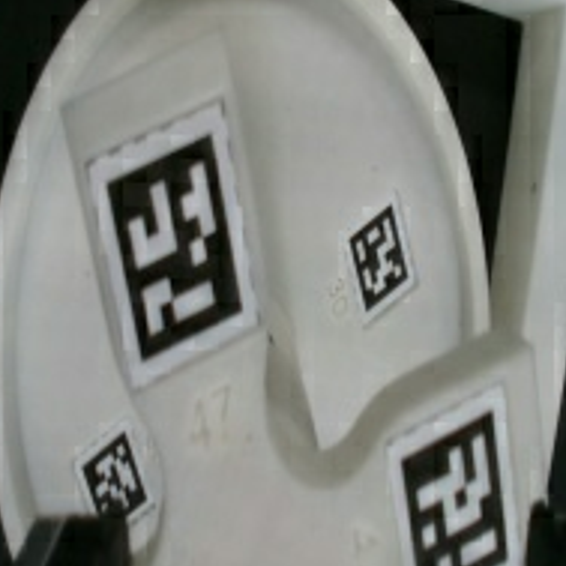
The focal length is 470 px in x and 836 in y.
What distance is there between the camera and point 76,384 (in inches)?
7.77

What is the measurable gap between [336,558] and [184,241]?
4.8 cm

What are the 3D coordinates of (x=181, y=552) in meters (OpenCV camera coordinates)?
(-0.020, 0.030, 0.095)

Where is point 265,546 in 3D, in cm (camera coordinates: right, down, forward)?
(-0.4, 3.0, 9.6)

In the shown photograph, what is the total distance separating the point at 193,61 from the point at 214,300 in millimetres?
25

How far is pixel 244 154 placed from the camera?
0.289 feet

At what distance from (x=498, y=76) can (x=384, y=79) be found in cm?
5.1

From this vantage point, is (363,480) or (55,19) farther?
(55,19)

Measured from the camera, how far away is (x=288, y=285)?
201mm

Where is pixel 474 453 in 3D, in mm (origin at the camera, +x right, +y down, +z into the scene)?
(40, 20, 97)

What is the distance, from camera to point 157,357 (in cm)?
9.1

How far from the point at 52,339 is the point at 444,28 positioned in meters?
0.18

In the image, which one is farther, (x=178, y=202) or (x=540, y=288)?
(x=540, y=288)

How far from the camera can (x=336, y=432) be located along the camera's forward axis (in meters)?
0.21

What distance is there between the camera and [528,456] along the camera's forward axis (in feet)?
0.32

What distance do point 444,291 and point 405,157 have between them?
0.04 meters

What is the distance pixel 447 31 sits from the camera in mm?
196

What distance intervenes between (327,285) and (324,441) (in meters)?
0.04

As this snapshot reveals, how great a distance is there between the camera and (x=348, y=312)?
0.671ft

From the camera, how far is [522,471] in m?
0.10

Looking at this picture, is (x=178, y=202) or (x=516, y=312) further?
(x=516, y=312)
